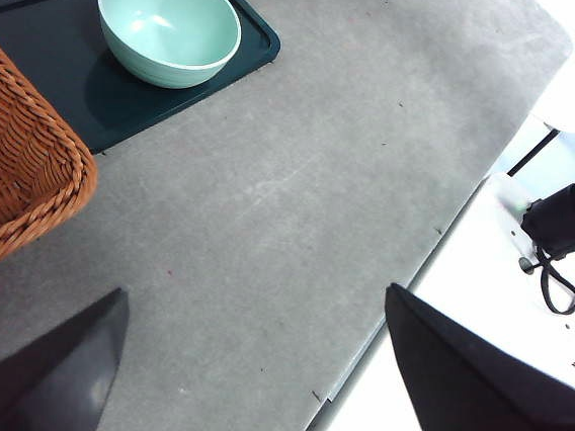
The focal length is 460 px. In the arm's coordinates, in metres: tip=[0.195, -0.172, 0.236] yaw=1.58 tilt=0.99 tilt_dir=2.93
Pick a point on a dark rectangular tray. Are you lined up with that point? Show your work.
Dark rectangular tray: at (47, 26)
Where the gripper would land, going straight down: (154, 417)
Error right in the image ~ -0.132 m
Error up in the image ~ 0.300 m
Image right, in the arm's axes = (cos(yaw), sin(yaw)) = (cos(1.58), sin(1.58)) = (-0.009, 1.000)
Image up, in the arm's axes = (-sin(yaw), cos(yaw)) = (-1.000, -0.009)
Move = error right * image right + error up * image up = -0.132 * (-0.009, 1.000) + 0.300 * (-1.000, -0.009) = (-0.299, -0.135) m
New position = tip + move = (0.195, -0.172) + (-0.299, -0.135) = (-0.104, -0.307) m
Length of the move = sqrt((-0.299)**2 + (-0.135)**2) = 0.328 m
Lined up (within 0.02 m)? 0.328 >= 0.02, so no
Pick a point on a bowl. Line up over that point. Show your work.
Bowl: at (171, 26)
Where the gripper would land, going straight down: (154, 417)
Error right in the image ~ -0.028 m (as if seen from straight overhead; perspective puts the point's pixel right of the landing spot)
Error up in the image ~ 0.337 m
Image right, in the arm's axes = (cos(yaw), sin(yaw)) = (cos(1.58), sin(1.58)) = (-0.009, 1.000)
Image up, in the arm's axes = (-sin(yaw), cos(yaw)) = (-1.000, -0.009)
Move = error right * image right + error up * image up = -0.028 * (-0.009, 1.000) + 0.337 * (-1.000, -0.009) = (-0.337, -0.031) m
New position = tip + move = (0.195, -0.172) + (-0.337, -0.031) = (-0.142, -0.203) m
Length of the move = sqrt((-0.337)**2 + (-0.031)**2) = 0.338 m
Lined up already (within 0.02 m)? 0.338 >= 0.02, so no
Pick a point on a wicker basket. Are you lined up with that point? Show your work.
Wicker basket: at (11, 172)
Where the gripper would land, going straight down: (154, 417)
Error right in the image ~ -0.120 m
Error up in the image ~ 0.147 m
Image right, in the arm's axes = (cos(yaw), sin(yaw)) = (cos(1.58), sin(1.58)) = (-0.009, 1.000)
Image up, in the arm's axes = (-sin(yaw), cos(yaw)) = (-1.000, -0.009)
Move = error right * image right + error up * image up = -0.120 * (-0.009, 1.000) + 0.147 * (-1.000, -0.009) = (-0.146, -0.121) m
New position = tip + move = (0.195, -0.172) + (-0.146, -0.121) = (0.049, -0.293) m
Length of the move = sqrt((-0.146)**2 + (-0.121)**2) = 0.190 m
Lined up (within 0.02 m)? 0.190 >= 0.02, so no
